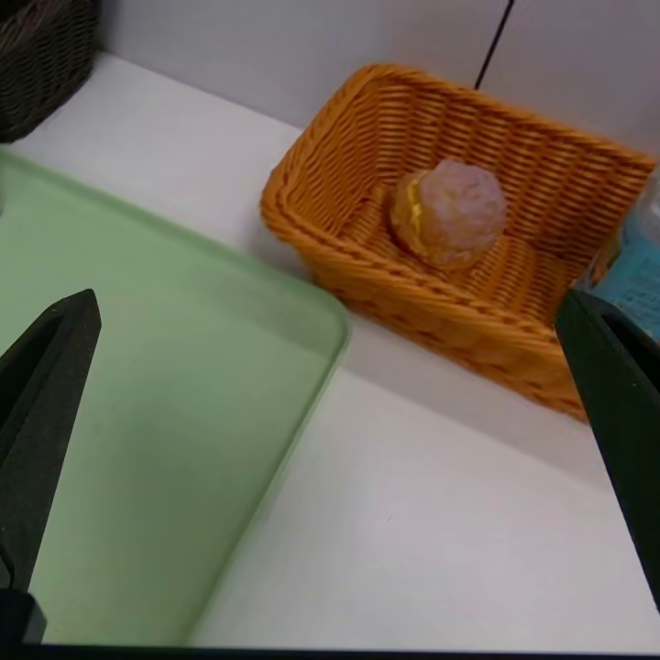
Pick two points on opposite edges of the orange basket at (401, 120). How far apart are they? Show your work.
Physical size ≈ 17.9 cm
Opposite edges: (410, 339), (499, 102)
Size in the image = √((499 − 410)² + (339 − 102)²) = 253 px
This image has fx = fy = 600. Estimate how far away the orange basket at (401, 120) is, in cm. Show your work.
Distance from the camera = focal length × physical size / size in the image = 600 × 17.9 / 253 = 42.5 cm
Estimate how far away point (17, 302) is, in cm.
38.7
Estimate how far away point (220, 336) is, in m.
0.39
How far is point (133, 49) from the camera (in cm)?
53.9
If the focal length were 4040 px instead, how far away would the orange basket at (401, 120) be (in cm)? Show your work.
Distance from the camera = focal length × physical size / size in the image = 4040 × 17.9 / 253 = 285.8 cm
